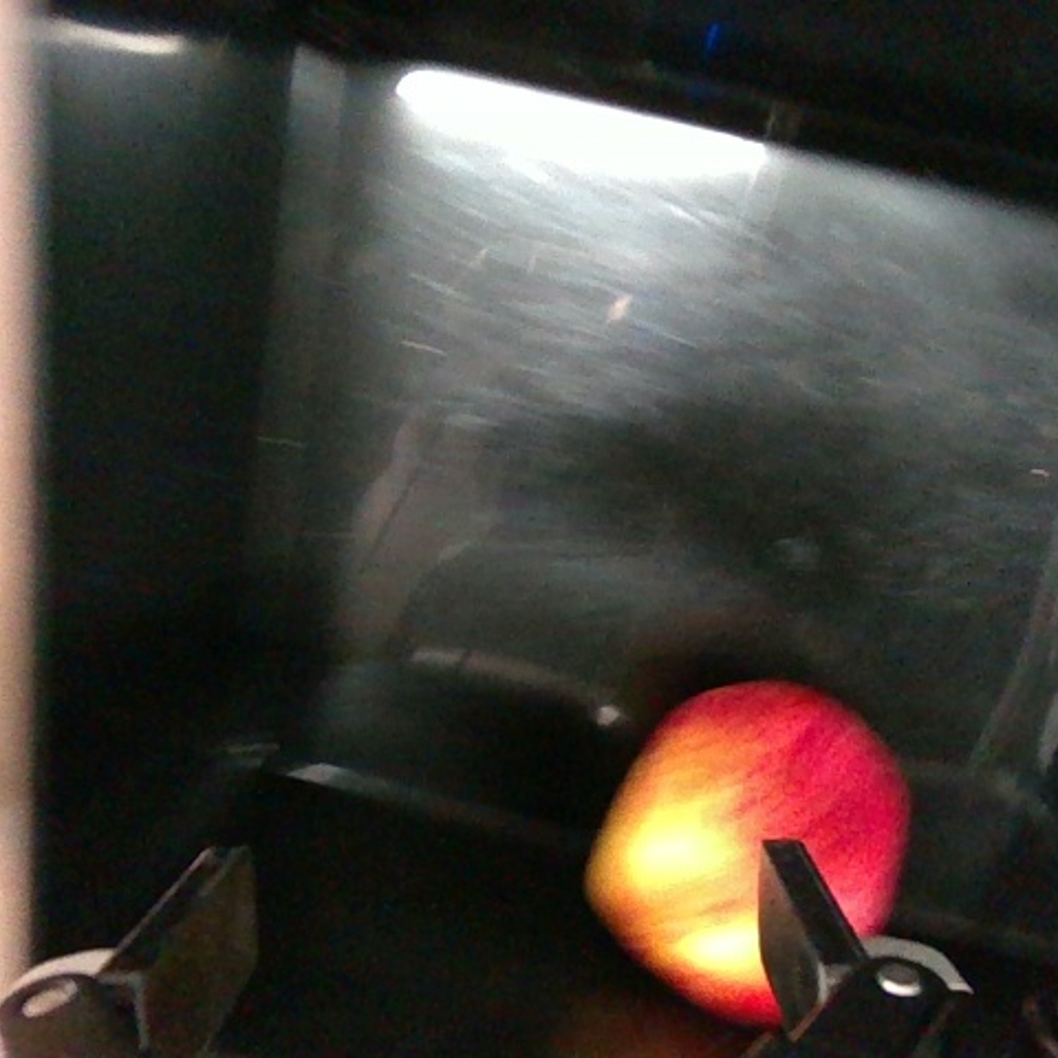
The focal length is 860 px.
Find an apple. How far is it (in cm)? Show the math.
Pixel: (746, 765)
Edge pixels: (670, 985), (843, 708)
Span in the image = sqrt((843 - 670)^2 + (985 - 708)^2) = 327 px
Real span: about 9.0 cm
Depth = focal length * real span / span in the image = 860 * 9.0 / 327 = 23.7 cm
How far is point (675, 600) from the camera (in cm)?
25.3
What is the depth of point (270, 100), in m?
0.213
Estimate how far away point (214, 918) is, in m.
0.134
